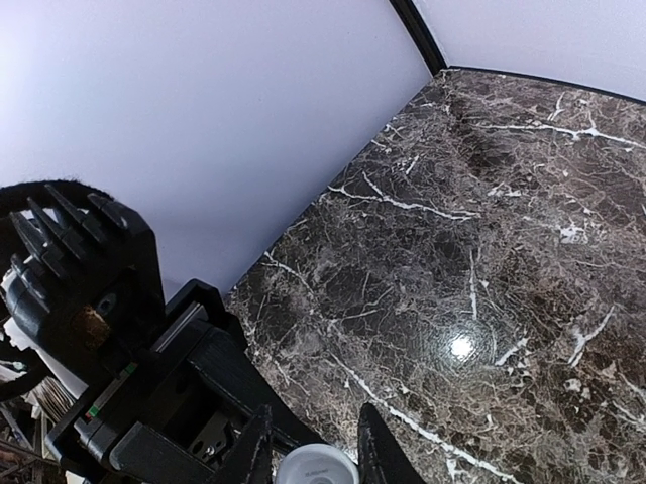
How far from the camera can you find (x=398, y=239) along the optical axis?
0.445m

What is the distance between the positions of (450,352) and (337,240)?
248 mm

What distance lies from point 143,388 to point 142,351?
17mm

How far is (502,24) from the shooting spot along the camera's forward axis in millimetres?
434

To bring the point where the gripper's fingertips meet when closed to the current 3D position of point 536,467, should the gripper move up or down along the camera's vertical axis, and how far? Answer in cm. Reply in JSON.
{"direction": "down", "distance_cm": 13.5}

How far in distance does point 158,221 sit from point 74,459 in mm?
490

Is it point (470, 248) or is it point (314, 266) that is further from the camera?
point (314, 266)

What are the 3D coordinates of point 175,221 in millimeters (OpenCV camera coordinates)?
(-232, -36, 547)

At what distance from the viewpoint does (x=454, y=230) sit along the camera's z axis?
0.396 meters

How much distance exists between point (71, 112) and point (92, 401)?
48.3 centimetres

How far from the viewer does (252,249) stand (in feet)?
2.082

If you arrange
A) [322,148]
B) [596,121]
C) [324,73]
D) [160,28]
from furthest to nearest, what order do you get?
[322,148]
[324,73]
[160,28]
[596,121]

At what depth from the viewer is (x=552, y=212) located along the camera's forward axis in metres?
0.322

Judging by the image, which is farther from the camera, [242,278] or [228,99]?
[242,278]

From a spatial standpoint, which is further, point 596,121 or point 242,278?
point 242,278

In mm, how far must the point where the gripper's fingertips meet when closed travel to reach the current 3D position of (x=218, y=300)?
79

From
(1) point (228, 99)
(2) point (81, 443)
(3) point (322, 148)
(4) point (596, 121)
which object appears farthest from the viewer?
(3) point (322, 148)

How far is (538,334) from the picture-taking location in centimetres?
27.0

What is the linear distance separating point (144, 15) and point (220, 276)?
0.470 meters

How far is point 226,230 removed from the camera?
0.596 metres

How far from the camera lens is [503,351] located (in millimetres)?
284

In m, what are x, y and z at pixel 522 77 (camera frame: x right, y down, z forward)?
(0.351, -0.279, 0.463)

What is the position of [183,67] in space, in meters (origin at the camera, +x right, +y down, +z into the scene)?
(-0.200, -0.269, 0.458)

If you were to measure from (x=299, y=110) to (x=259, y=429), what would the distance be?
56.2cm

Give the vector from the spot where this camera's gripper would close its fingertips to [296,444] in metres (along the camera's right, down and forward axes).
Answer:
(-0.006, 0.019, 0.014)

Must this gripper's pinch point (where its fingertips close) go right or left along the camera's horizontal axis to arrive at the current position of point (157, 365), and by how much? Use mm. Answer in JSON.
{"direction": "left", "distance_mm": 59}

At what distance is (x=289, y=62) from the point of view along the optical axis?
0.528 meters
